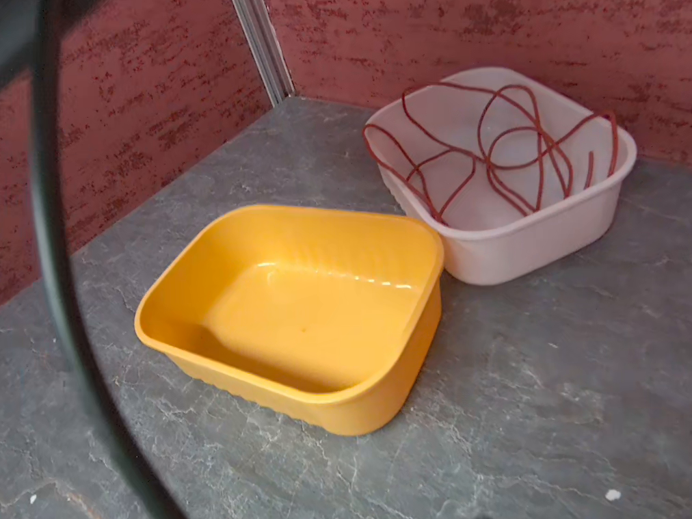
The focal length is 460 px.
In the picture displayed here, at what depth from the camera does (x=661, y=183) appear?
0.41m

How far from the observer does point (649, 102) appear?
1.417 feet

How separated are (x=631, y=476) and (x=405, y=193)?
0.24 metres

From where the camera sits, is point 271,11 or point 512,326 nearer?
point 512,326

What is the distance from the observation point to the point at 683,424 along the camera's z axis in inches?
10.51

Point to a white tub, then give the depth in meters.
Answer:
(522, 249), 0.344 meters

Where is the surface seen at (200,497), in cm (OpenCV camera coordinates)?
(-10.5, 16.0, 31.9)

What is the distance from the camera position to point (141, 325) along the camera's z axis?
1.216 ft

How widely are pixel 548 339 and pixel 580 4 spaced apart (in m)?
0.28

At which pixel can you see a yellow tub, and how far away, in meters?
(359, 413), 0.283 meters

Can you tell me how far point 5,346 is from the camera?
0.53 meters

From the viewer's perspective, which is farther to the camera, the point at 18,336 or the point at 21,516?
the point at 18,336

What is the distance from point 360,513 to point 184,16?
2.314 feet

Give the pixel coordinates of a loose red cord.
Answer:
(487, 158)

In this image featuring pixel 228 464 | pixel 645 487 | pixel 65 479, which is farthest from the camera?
pixel 65 479

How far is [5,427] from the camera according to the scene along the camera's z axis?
431 mm

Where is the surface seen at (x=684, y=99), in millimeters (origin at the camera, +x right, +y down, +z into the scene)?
(286, -126, 408)

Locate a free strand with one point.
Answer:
(542, 145)

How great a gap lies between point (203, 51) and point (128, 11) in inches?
4.66

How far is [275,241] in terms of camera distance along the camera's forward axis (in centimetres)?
45.9

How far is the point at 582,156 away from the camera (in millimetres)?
394
